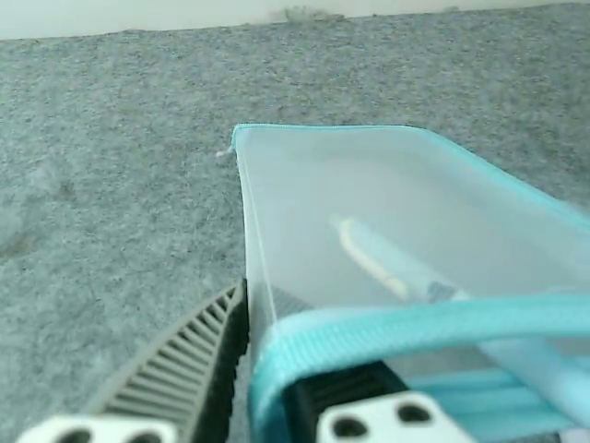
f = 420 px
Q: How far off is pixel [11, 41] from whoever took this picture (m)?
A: 0.397 m.
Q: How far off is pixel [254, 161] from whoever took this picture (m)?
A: 0.263 m.
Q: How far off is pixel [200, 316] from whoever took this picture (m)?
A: 0.107 m.
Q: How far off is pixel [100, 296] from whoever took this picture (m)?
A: 0.215 m.
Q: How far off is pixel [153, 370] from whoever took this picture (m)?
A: 0.087 m.
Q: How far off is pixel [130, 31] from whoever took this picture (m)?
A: 0.403 m.
